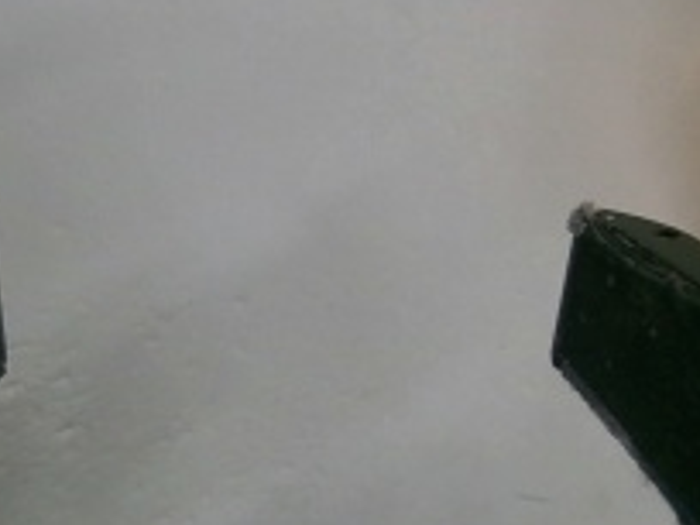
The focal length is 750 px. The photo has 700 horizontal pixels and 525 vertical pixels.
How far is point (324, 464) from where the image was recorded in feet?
0.45

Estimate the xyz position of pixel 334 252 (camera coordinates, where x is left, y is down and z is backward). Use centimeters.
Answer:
(0.4, -0.2, -16.0)

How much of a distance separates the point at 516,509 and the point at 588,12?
148 millimetres

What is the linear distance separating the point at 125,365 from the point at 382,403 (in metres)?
0.05

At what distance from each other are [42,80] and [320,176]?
64mm

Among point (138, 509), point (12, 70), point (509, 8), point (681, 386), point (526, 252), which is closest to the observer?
point (681, 386)

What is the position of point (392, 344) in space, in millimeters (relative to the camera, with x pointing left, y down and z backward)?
(-8, 17, -155)

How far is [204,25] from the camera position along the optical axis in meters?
0.17

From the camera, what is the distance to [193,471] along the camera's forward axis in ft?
0.42

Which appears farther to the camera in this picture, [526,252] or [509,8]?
[509,8]

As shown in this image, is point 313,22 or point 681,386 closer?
point 681,386

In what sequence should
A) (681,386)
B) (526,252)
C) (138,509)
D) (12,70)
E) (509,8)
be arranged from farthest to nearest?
(509,8)
(526,252)
(12,70)
(138,509)
(681,386)

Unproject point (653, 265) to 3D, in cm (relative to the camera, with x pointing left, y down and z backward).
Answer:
(-3.5, 0.0, -9.4)

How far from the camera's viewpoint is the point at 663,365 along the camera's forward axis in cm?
9.1

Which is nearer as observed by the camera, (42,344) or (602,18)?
(42,344)

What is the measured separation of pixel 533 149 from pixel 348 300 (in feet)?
0.23

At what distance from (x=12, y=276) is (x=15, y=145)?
0.095 feet

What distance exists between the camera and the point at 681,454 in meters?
0.09

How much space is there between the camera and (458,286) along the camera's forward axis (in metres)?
0.17

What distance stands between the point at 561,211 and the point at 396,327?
0.06m

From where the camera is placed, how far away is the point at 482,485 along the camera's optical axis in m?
0.15

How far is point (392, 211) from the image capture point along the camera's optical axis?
0.17 m

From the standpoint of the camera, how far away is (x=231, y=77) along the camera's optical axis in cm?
17.0
